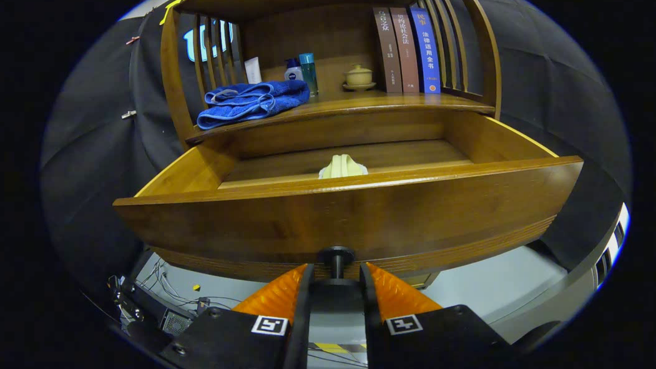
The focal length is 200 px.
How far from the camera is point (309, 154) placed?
41.7cm

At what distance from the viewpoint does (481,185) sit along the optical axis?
108mm

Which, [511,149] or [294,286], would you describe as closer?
[294,286]

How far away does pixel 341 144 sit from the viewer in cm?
41.9

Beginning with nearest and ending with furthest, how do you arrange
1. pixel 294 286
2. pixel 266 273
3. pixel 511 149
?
pixel 294 286
pixel 266 273
pixel 511 149

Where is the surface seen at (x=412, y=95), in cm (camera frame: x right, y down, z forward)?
(15.9, -19.6, 33.4)

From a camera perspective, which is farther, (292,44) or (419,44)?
(292,44)

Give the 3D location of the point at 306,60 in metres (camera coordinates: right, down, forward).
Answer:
(-0.059, -0.359, 0.427)

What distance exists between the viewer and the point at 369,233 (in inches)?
5.26

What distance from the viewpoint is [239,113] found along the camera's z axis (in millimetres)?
289

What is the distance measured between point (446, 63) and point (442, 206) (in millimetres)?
432

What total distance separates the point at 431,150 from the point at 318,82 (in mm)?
395

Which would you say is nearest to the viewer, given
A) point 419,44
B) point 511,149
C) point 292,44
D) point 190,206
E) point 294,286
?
point 294,286

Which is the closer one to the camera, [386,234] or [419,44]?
[386,234]

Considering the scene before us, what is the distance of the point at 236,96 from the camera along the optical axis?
0.32 meters

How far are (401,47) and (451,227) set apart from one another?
435 millimetres

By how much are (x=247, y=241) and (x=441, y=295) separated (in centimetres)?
37.7

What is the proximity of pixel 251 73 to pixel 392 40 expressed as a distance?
38.0cm

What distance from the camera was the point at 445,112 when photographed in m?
0.35

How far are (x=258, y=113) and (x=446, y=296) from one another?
20.14 inches

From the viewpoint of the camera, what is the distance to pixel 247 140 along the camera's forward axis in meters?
0.42

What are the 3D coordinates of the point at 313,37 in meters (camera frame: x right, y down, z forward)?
(-0.052, -0.490, 0.443)

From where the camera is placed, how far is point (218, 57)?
13.67 inches
